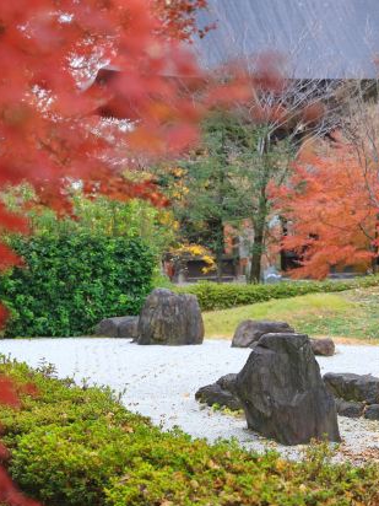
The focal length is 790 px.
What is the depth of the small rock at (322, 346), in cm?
1014.1
